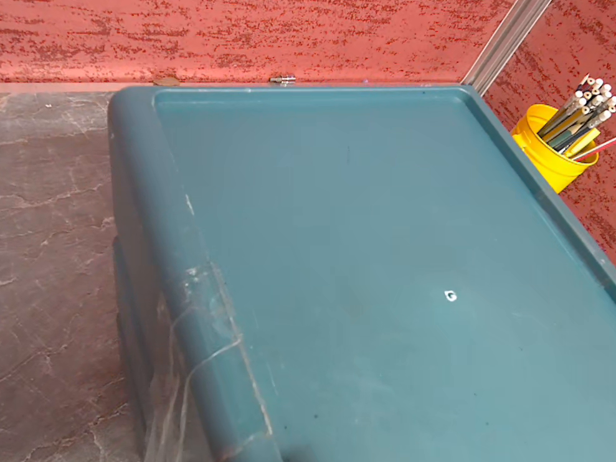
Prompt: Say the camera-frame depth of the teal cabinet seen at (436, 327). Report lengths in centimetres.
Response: Looks like 14.0 centimetres.

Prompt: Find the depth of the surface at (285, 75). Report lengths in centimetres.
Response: About 61.5 centimetres.

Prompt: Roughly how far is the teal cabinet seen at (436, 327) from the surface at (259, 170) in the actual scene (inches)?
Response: It's about 3.1 inches.

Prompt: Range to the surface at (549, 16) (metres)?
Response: It's roughly 0.710 metres from the lens.

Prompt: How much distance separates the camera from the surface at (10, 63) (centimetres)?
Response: Depth: 43.7 centimetres.

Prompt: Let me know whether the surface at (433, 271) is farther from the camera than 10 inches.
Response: No

